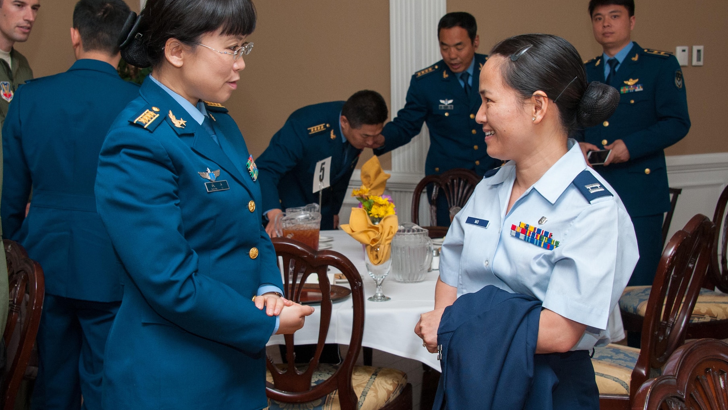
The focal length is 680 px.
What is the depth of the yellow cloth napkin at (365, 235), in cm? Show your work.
Edges: (340, 226), (398, 226)
Real size: about 17.4 cm
Apparent size = 398 - 340 = 58 px
Depth = focal length * real size / apparent size = 680 * 17.4 / 58 = 204.0 cm
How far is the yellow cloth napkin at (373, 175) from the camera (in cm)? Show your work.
Edges: (362, 165), (383, 192)
Real size: about 12.4 cm
Apparent size = sqrt((383 - 362)^2 + (192 - 165)^2) = 34 px
Depth = focal length * real size / apparent size = 680 * 12.4 / 34 = 248.0 cm
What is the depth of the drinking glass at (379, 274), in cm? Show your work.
Edges: (365, 246), (390, 299)
Real size: about 17.4 cm
Apparent size = sqrt((390 - 365)^2 + (299 - 246)^2) = 59 px
Depth = focal length * real size / apparent size = 680 * 17.4 / 59 = 200.5 cm
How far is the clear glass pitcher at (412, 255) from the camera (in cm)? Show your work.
Edges: (412, 222), (412, 282)
Real size: about 19.0 cm
Apparent size = 282 - 222 = 60 px
Depth = focal length * real size / apparent size = 680 * 19.0 / 60 = 215.3 cm
